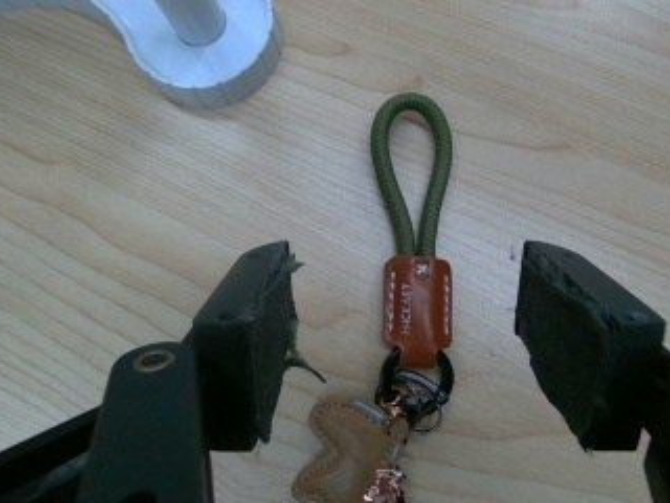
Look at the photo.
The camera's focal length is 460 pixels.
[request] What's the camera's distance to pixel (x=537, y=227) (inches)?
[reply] 6.8 inches
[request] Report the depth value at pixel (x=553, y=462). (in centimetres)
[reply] 16.0 centimetres
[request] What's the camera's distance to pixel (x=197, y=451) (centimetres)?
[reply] 5.4 centimetres
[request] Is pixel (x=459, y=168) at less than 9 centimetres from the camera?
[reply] No
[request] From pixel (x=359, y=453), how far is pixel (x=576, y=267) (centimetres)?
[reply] 10.8 centimetres
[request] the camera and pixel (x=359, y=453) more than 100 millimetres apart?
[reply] Yes
